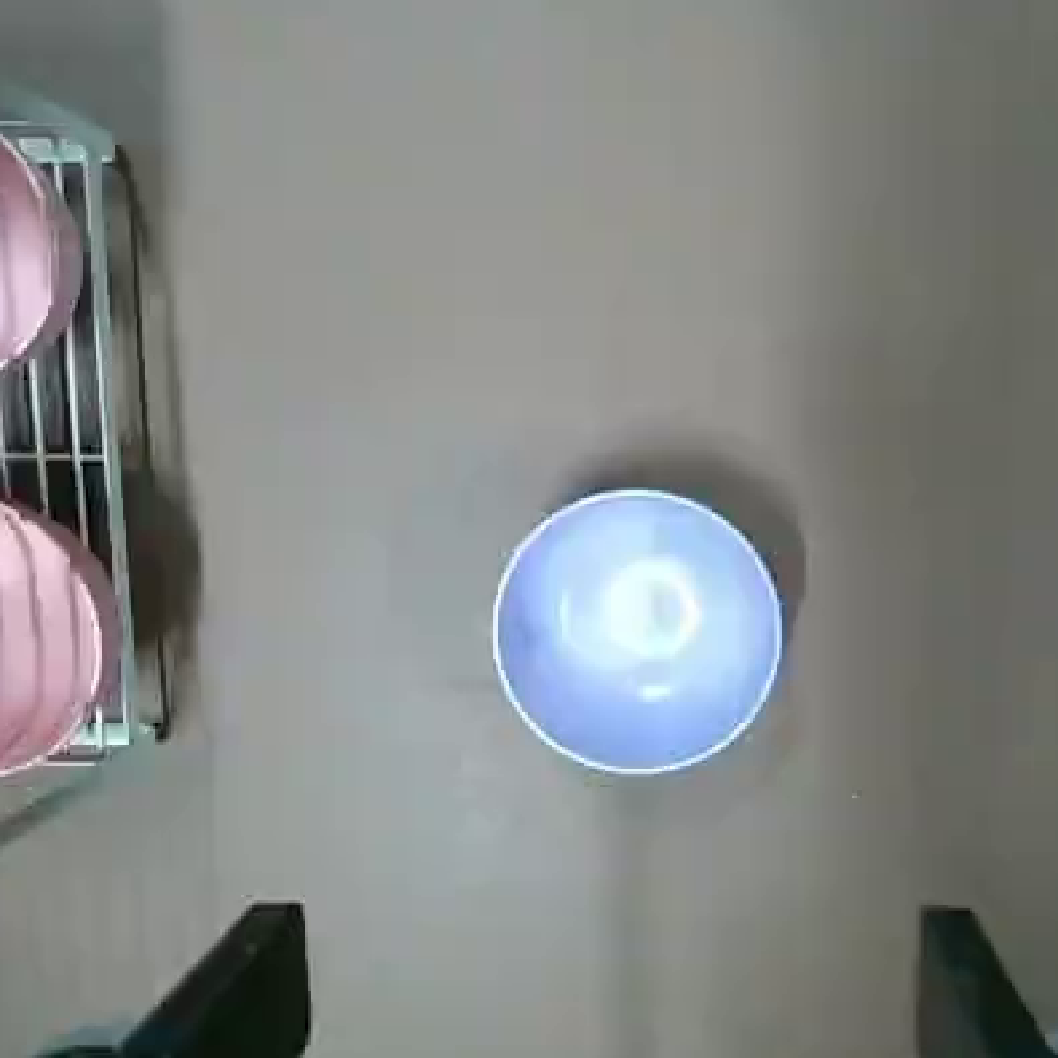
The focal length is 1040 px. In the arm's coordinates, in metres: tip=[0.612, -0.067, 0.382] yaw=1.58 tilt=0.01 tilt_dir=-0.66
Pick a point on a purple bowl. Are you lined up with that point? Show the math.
Purple bowl: pixel (636, 633)
Going straight down, the gripper lands at: (675, 587)
Offset right in the image ≈ -0.021 m
Offset up in the image ≈ -0.024 m
Image right, in the arm's axes = (cos(yaw), sin(yaw)) = (cos(1.58), sin(1.58)) = (-0.009, 1.000)
Image up, in the arm's axes = (-sin(yaw), cos(yaw)) = (-1.000, -0.009)
Move = offset right * image right + offset up * image up = -0.021 * (-0.009, 1.000) + (-0.024) * (-1.000, -0.009) = (0.024, -0.021) m
Target = tip + move = (0.612, -0.067) + (0.024, -0.021) = (0.636, -0.088) m
Distance to move = sqrt(0.024^2 + (-0.021)^2) = 0.032 m
Lined up (within 0.02 m)? 0.032 >= 0.02, so no
